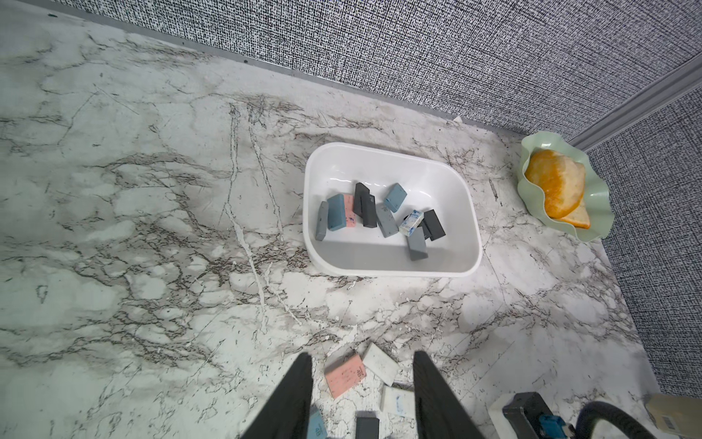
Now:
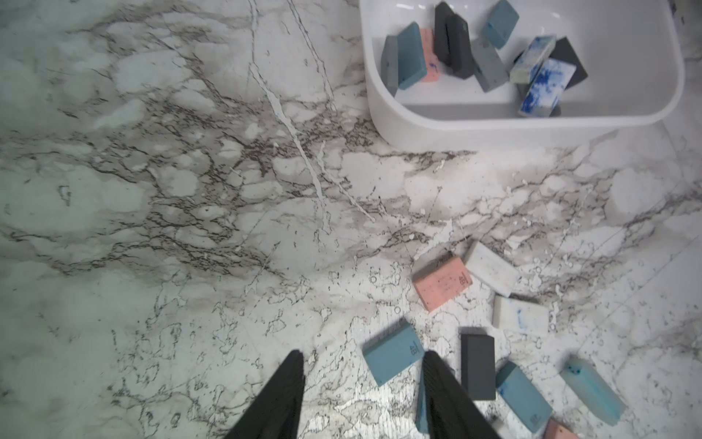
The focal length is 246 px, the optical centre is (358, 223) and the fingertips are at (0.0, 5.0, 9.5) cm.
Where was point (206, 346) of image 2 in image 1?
[141, 433]
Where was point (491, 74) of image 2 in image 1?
[387, 227]
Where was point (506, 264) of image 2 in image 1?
[391, 361]
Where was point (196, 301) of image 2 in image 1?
[140, 391]
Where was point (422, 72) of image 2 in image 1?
[343, 224]
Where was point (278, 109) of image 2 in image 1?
[240, 237]
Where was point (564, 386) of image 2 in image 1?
out of view
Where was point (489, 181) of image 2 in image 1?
[384, 298]
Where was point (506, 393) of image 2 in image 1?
out of view
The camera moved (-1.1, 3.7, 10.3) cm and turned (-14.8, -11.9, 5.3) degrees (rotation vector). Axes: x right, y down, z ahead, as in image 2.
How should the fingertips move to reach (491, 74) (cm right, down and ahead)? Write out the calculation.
In image 1: (387, 227)
Lens distortion: small, but non-square pixels can throw off triangulation
Estimated depth ≈ 22.2 cm
Right of the camera ≈ 12.0 cm
Down from the camera ≈ -12.6 cm
From the fingertips = (right, down, depth) - fingertips = (12.0, -12.6, 22.2) - (0.0, 5.0, 9.5) = (12.0, -17.6, 12.7) cm
Would closing now pinch that exact spot? no
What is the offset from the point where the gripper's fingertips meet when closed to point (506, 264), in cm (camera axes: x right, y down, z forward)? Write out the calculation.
In image 1: (391, 361)
Lens distortion: small
Without the rotation = (391, 361) rotated by (14.8, 11.9, -5.3) degrees = (449, 286)
Shift in x = 449 - 506 = -57 px
Pixels from centre = 449 - 358 = 91 px
Depth = (focal length · move right - pixels from centre · move ahead) / shift = (246 · (-1.1) - 91 · 10.3) / (-57) = (-270.6 - 937.3) / (-57) = -1207.9 / (-57) = 21.2 cm
Right of the camera ≈ 12.7 cm
Down from the camera ≈ 3.3 cm
From the fingertips = (right, down, depth) - fingertips = (12.7, 3.3, 21.2) - (0.0, 5.0, 9.5) = (12.7, -1.7, 11.7) cm
Would closing now pinch that exact spot? no
